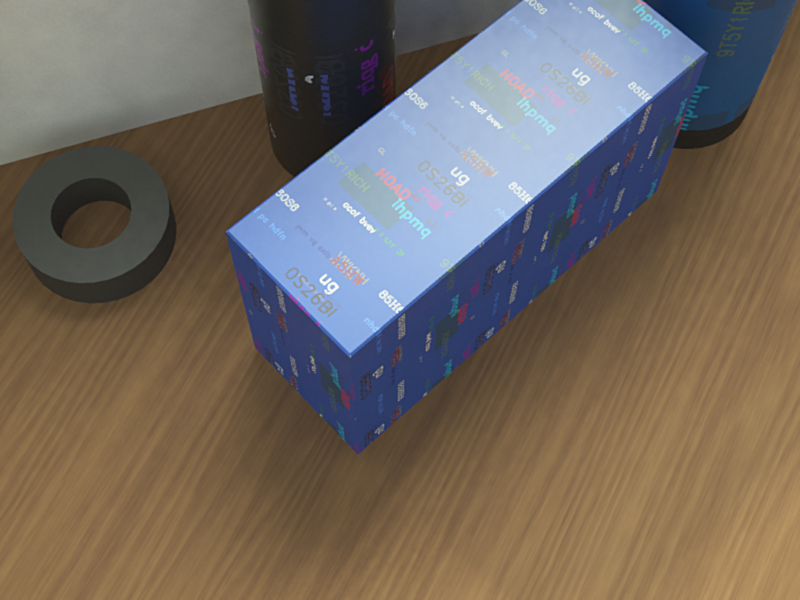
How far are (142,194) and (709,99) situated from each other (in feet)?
0.753

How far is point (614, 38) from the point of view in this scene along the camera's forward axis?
45.2 cm

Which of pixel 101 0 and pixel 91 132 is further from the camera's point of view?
pixel 91 132

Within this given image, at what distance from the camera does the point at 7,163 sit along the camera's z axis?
544 mm

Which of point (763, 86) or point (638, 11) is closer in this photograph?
point (638, 11)

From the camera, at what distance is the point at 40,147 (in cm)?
54.2

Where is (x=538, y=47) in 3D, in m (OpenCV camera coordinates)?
(0.048, -0.088, 0.450)

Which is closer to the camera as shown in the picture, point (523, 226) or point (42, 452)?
point (523, 226)

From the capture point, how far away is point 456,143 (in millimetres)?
434

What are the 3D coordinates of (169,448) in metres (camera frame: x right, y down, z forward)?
(-0.088, 0.057, 0.492)

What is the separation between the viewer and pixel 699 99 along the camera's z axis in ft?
1.688

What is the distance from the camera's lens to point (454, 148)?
1.420 ft

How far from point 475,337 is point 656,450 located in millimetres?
81

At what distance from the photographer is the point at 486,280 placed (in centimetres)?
45.0

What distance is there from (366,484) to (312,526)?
2.6 cm

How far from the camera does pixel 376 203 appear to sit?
424 mm

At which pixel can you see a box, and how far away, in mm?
(461, 204), 424 mm

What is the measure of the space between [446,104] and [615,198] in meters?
0.093
